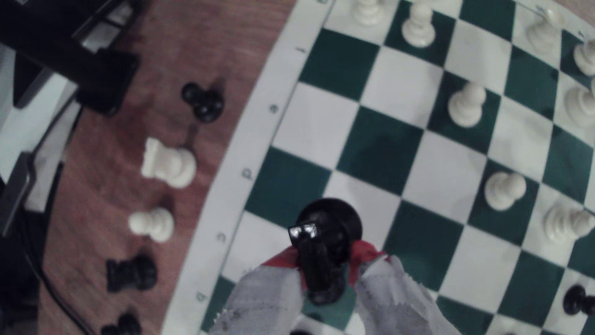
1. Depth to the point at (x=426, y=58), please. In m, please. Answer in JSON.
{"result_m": 0.200}
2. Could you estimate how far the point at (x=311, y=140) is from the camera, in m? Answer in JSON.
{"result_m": 0.204}
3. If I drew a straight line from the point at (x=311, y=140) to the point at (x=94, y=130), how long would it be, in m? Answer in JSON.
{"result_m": 0.161}
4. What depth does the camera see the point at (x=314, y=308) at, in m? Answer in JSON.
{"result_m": 0.190}
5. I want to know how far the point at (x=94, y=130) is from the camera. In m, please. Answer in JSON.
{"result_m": 0.234}
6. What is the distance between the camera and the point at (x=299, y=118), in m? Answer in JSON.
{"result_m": 0.207}
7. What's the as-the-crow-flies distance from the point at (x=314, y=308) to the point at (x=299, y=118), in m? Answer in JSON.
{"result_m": 0.102}
